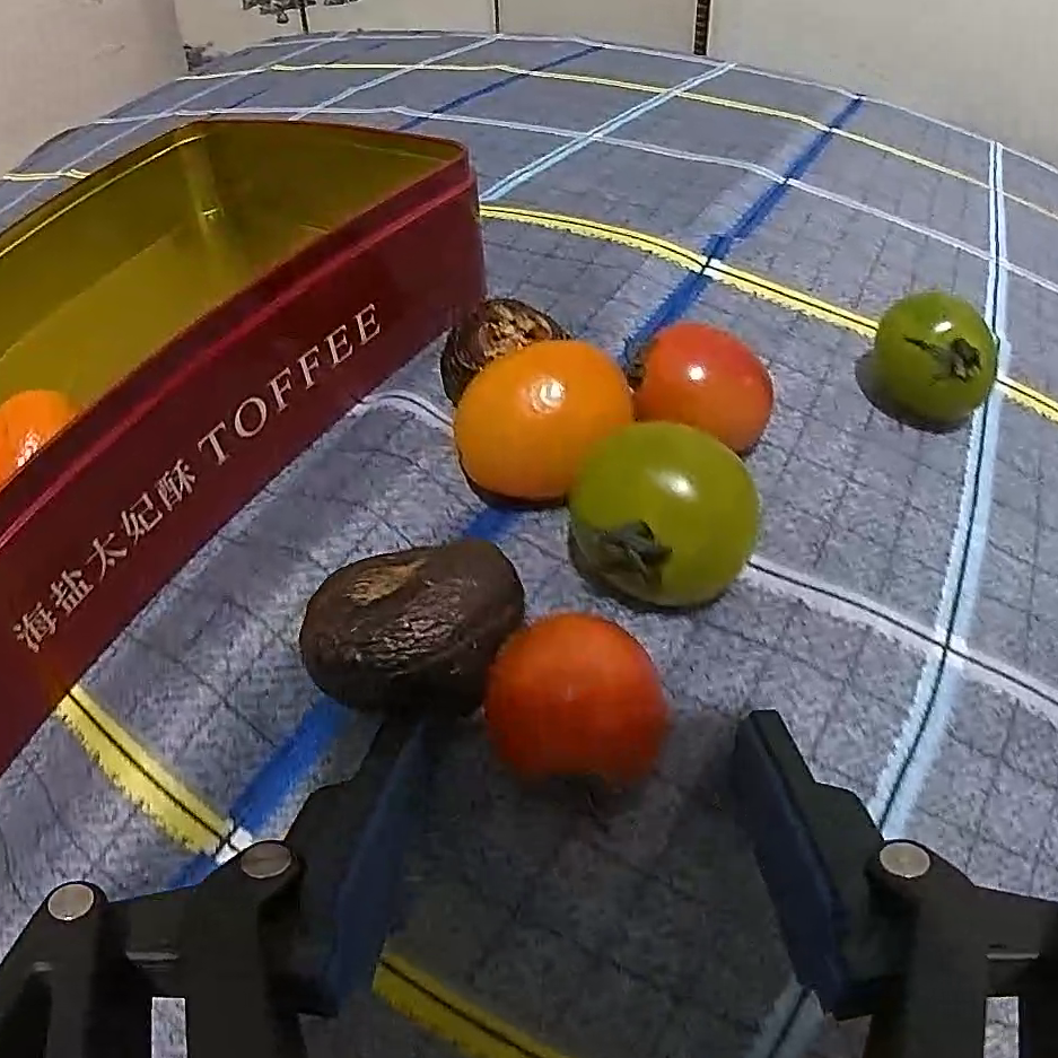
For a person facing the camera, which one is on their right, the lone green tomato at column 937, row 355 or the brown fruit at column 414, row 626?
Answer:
the brown fruit
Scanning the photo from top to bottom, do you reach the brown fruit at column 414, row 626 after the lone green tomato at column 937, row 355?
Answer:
yes
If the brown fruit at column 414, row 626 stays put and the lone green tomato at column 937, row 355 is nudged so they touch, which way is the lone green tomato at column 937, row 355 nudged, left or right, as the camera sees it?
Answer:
left
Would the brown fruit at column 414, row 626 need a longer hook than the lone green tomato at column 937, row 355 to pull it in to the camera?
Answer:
no
